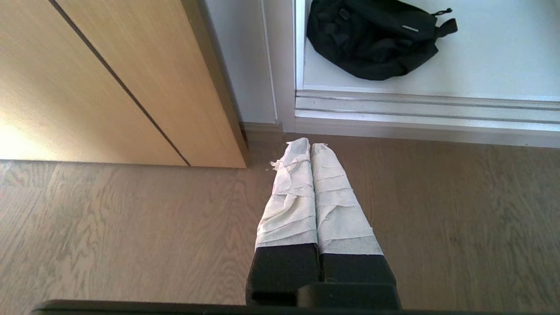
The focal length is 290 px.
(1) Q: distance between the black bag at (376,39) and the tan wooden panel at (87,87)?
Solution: Roughly 674 millimeters in a straight line.
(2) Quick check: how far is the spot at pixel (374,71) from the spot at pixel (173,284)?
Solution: Around 727 millimeters.
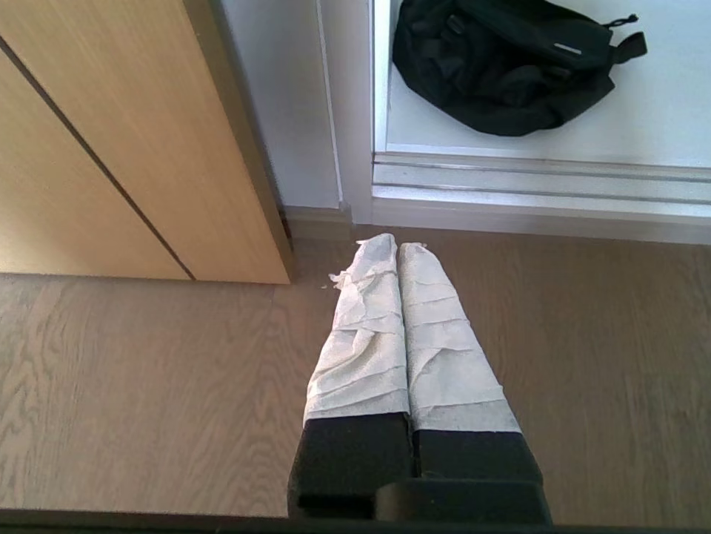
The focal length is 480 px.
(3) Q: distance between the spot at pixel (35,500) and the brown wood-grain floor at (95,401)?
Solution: Roughly 147 millimeters in a straight line.
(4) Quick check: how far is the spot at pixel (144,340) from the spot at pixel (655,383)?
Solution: Around 770 millimeters.
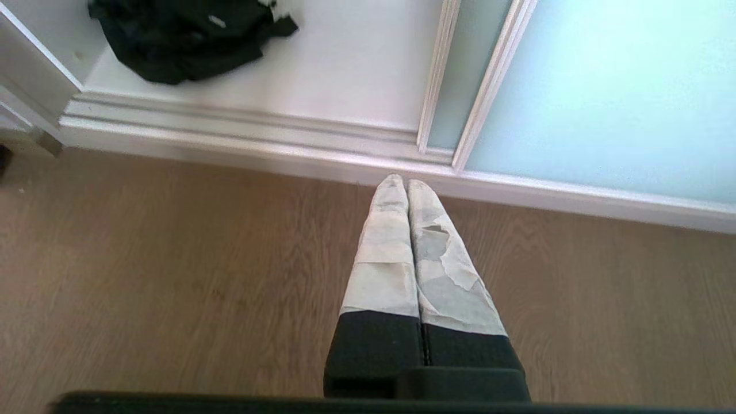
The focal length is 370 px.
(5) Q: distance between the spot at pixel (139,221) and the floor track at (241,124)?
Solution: Roughly 290 millimeters in a straight line.
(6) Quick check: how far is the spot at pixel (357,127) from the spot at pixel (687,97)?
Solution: Around 534 millimeters.
